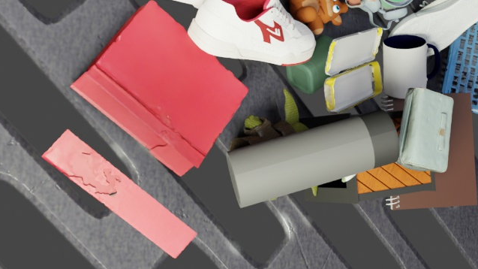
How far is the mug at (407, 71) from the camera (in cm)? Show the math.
Opposite edges: (404, 34), (404, 98)
Actual size across the line of sight ≈ 11.8 cm
Size in the image = 98 - 34 = 64 px
Focal length ≈ 690 px
Distance from the camera = focal length * actual size / size in the image = 690 * 11.8 / 64 = 127.2 cm
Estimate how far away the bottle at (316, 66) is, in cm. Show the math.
Opposite edges: (288, 82), (334, 40)
Actual size across the line of sight ≈ 10.8 cm
Size in the image = sqrt((334 - 288)^2 + (82 - 40)^2) = 62 px
Distance from the camera = focal length * actual size / size in the image = 690 * 10.8 / 62 = 120.2 cm
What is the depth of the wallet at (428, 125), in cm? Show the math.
Opposite edges: (426, 88), (418, 170)
Actual size across the line of sight ≈ 13.3 cm
Size in the image = sqrt((426 - 418)^2 + (170 - 88)^2) = 82 px
Distance from the camera = focal length * actual size / size in the image = 690 * 13.3 / 82 = 111.9 cm
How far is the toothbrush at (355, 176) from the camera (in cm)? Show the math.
Opposite edges: (397, 123), (344, 183)
Actual size across the line of sight ≈ 12.5 cm
Size in the image = sqrt((397 - 344)^2 + (183 - 123)^2) = 80 px
Distance from the camera = focal length * actual size / size in the image = 690 * 12.5 / 80 = 107.8 cm
